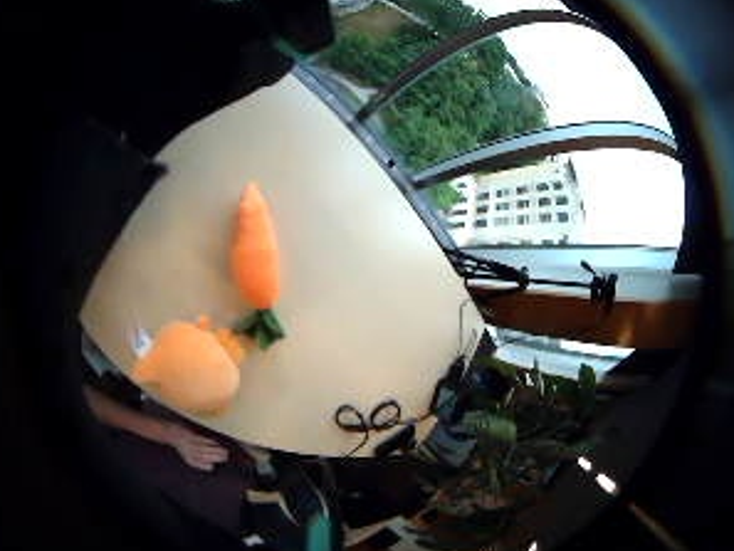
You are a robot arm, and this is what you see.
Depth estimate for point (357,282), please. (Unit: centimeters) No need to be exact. 35 centimeters
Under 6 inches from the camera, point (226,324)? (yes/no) no
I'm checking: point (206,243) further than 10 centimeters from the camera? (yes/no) yes
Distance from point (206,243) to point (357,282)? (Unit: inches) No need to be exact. 10 inches
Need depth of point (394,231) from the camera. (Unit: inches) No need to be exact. 16 inches
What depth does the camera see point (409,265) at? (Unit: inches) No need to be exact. 17 inches
